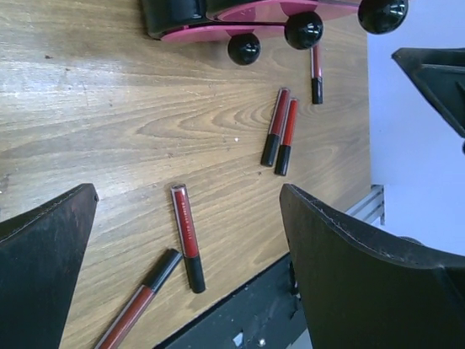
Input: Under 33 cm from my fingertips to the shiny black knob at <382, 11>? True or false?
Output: true
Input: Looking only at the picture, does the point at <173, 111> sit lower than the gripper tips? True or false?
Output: false
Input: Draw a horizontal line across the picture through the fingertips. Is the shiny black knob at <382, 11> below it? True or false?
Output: false
